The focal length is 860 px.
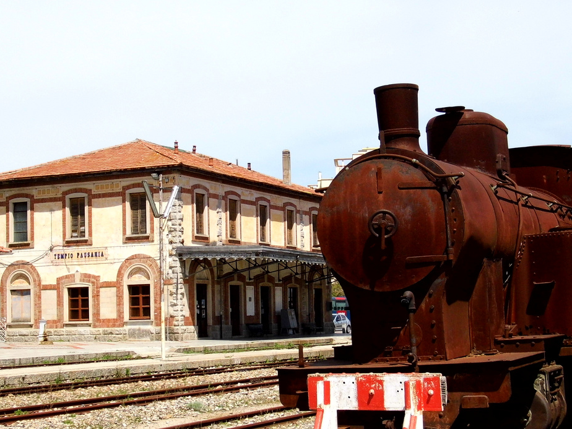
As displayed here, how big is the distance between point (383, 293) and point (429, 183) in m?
1.03

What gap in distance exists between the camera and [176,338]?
32.7 m

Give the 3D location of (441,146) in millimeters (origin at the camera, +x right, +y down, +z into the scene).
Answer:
(1659, -724, 9229)

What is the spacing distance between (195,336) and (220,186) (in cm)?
664

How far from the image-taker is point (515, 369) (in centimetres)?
698

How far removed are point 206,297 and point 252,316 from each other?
3.30m

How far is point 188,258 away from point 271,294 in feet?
22.3

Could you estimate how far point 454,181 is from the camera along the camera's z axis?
7.35 metres

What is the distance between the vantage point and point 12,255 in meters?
36.8

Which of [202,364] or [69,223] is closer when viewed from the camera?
[202,364]

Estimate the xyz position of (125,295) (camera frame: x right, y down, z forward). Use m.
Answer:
(-6.41, 3.25, 34.10)

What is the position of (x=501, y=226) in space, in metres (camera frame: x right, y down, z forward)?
(2.03, 0.11, 8.15)

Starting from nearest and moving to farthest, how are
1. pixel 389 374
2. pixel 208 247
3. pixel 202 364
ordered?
pixel 389 374 → pixel 202 364 → pixel 208 247

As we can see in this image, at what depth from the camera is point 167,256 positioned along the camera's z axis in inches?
1312

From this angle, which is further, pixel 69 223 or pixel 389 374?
pixel 69 223

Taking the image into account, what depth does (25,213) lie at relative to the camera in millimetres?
36786

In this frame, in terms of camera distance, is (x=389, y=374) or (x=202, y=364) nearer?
(x=389, y=374)

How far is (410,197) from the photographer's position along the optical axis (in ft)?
24.4

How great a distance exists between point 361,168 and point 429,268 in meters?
1.15

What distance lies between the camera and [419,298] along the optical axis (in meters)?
7.34

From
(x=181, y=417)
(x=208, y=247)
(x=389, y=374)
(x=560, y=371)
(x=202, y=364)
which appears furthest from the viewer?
(x=208, y=247)

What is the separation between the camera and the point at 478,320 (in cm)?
784

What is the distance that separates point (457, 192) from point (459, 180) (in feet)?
0.61
